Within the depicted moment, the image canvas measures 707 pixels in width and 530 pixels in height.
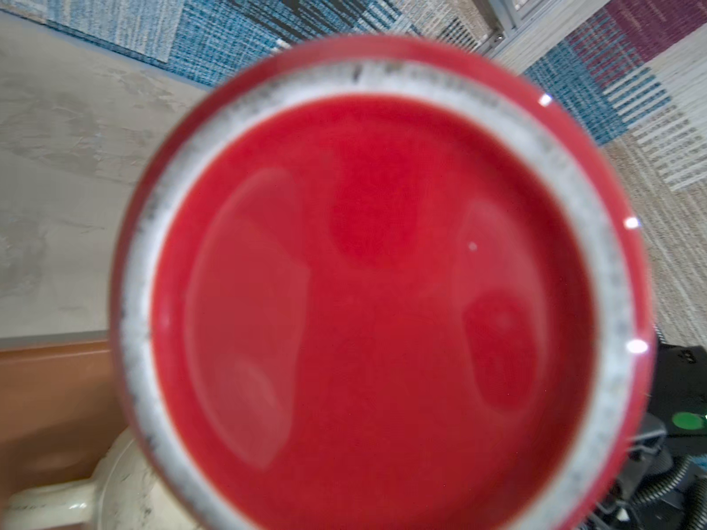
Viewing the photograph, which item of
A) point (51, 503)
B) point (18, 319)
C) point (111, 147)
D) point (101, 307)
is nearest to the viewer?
point (51, 503)

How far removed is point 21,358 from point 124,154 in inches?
8.72

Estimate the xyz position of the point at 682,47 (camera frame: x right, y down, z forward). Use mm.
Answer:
(528, -327, 483)

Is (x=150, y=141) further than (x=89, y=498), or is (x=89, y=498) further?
(x=150, y=141)

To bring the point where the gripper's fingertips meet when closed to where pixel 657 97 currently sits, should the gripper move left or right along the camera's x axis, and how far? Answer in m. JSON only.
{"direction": "right", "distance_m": 0.514}

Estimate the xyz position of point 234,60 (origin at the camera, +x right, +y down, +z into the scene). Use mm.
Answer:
(-199, -320, 482)

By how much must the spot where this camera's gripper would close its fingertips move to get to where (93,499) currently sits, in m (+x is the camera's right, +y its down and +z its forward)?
(-0.153, 0.084, 0.082)

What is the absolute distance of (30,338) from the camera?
0.23 meters

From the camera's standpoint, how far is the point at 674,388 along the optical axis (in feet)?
0.75

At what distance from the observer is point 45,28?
333mm

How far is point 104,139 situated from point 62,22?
16.8cm

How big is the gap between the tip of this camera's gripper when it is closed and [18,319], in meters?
0.30

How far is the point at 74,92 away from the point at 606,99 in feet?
2.69

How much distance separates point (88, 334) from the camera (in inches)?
10.17

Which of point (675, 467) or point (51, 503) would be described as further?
point (675, 467)

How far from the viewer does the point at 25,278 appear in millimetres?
243

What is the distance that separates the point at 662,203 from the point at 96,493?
78.8 centimetres

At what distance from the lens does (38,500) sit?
6.75 inches

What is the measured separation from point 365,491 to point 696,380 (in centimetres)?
28.7

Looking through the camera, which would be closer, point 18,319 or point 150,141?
point 18,319

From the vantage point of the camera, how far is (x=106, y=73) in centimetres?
35.9

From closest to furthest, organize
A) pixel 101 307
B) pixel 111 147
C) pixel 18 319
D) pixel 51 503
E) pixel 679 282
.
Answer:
pixel 51 503 → pixel 18 319 → pixel 101 307 → pixel 111 147 → pixel 679 282

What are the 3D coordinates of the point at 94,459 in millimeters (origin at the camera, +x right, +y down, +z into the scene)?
(-204, 144, 232)

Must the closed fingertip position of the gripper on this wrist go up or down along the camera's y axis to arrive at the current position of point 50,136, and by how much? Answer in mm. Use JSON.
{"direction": "up", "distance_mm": 172}

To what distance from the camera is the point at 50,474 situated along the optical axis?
0.702 ft

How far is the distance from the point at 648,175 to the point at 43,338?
0.84 meters

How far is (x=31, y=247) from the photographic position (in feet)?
0.83
